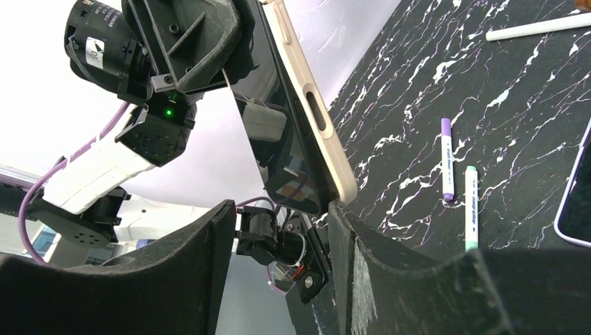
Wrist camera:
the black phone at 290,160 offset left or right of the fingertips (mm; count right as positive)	5
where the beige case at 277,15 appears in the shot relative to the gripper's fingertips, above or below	above
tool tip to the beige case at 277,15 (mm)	86
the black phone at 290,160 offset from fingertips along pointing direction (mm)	21
